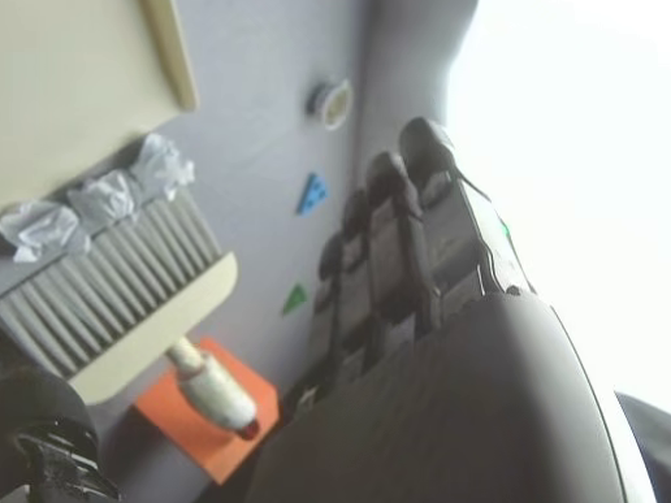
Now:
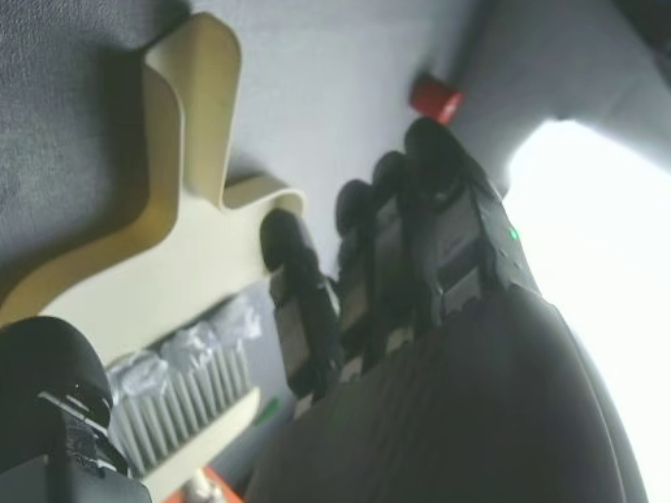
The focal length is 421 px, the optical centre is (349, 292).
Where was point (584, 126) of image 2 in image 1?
out of view
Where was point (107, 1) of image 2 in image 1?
out of view
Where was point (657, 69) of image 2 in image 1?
out of view
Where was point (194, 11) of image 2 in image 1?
out of view
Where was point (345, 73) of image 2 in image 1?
out of view
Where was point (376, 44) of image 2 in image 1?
out of view
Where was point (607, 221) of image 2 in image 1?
out of view
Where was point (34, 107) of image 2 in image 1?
out of view
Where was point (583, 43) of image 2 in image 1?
out of view
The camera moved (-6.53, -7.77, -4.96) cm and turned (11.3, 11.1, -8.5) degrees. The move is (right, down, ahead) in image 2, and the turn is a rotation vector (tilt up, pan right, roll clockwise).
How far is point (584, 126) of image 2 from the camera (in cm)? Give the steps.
Match in image 1: out of view, so can't triangulate
Estimated depth ≈ 33.8 cm
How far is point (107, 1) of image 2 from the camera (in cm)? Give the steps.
Match in image 1: out of view, so can't triangulate
Estimated depth ≈ 12.3 cm
